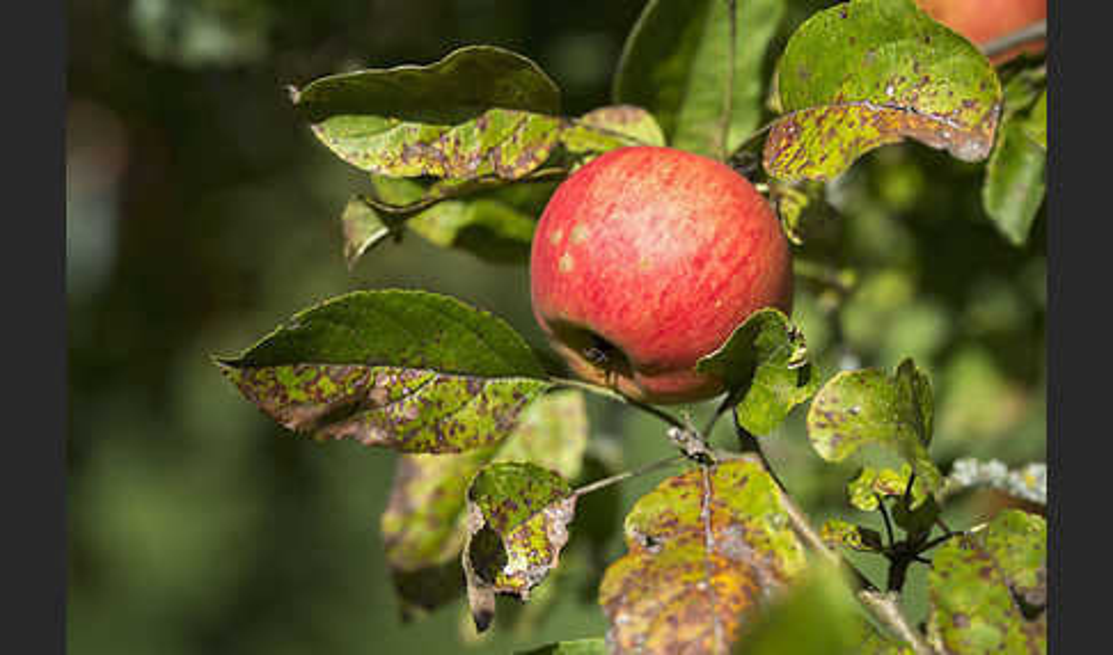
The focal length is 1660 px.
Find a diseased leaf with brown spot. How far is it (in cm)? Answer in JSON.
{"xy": [392, 372], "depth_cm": 43.3}
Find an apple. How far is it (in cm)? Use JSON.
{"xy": [653, 269], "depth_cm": 42.1}
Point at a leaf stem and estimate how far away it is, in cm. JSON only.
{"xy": [626, 475], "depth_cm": 43.6}
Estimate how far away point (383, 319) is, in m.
0.427
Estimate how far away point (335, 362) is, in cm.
42.4
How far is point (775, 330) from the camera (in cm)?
40.8
